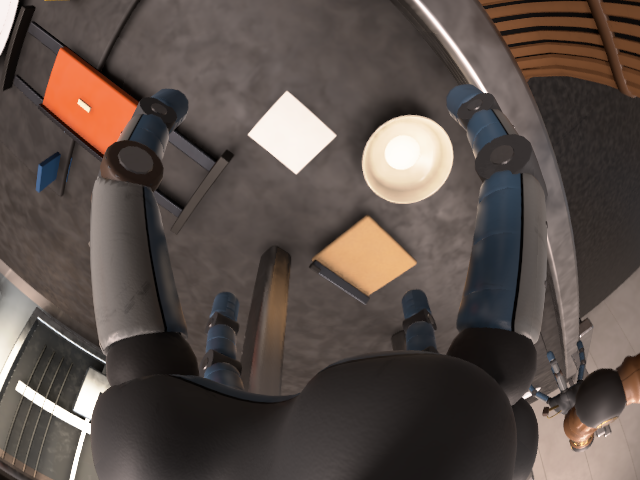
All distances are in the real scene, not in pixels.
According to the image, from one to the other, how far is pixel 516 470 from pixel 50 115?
2.037ft

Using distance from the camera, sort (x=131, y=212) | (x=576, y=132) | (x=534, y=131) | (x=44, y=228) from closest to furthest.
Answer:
(x=131, y=212)
(x=534, y=131)
(x=44, y=228)
(x=576, y=132)

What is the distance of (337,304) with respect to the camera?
634 mm

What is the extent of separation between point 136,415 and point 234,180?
1.436 ft

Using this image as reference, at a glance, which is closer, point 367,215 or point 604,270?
point 367,215

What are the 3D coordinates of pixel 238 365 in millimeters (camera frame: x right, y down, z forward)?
(-52, 80, 160)

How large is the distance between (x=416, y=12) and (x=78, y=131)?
53.3 centimetres

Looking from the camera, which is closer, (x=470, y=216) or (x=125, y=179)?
(x=125, y=179)

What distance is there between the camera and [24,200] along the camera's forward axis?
421 millimetres

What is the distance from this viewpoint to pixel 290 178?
437 mm

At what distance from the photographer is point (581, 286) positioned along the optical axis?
2175 mm

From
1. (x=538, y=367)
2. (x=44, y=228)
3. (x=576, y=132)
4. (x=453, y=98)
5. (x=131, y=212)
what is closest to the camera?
(x=131, y=212)

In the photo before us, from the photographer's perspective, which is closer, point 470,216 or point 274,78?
point 274,78

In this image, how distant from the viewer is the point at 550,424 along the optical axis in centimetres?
220.4

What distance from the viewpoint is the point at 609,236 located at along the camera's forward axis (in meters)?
1.723

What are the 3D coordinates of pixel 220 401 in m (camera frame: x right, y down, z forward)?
(-0.020, 0.032, 0.046)

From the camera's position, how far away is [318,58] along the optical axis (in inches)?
12.69

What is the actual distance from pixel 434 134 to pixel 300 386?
949mm

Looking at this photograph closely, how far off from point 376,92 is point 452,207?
0.254 meters

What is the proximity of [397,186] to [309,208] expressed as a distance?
153mm

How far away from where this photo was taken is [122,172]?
65 millimetres

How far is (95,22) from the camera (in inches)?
8.99

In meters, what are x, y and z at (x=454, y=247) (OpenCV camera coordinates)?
(0.281, 0.016, 0.533)
